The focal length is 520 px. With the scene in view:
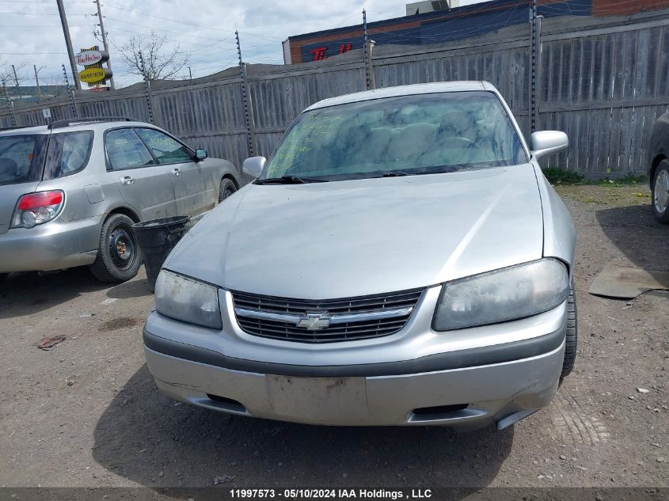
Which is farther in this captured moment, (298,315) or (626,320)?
(626,320)

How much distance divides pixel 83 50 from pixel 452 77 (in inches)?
736

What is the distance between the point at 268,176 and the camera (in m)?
3.51

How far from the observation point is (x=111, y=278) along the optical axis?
5363 mm

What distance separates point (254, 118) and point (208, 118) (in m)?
1.30

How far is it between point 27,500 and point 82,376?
4.22 ft

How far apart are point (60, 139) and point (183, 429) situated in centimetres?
359

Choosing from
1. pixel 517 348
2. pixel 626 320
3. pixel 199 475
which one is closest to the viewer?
pixel 517 348

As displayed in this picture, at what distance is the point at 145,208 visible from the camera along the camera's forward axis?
5.77 m

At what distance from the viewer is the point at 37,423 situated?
3.02 meters

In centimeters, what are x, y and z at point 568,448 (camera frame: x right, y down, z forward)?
(107, 90, 238)

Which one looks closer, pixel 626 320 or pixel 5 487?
pixel 5 487

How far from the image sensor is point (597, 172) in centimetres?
861

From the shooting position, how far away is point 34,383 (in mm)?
3537

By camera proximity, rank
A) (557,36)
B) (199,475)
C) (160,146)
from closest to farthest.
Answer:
(199,475) → (160,146) → (557,36)

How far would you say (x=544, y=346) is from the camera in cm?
195

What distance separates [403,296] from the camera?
1970 mm

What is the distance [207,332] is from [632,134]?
27.2ft

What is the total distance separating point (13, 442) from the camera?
284 centimetres

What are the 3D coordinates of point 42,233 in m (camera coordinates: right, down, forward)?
(-2.60, -0.15, 4.63)

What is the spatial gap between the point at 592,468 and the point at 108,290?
4.68 m

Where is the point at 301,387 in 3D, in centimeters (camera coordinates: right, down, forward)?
(-13, 52, 199)
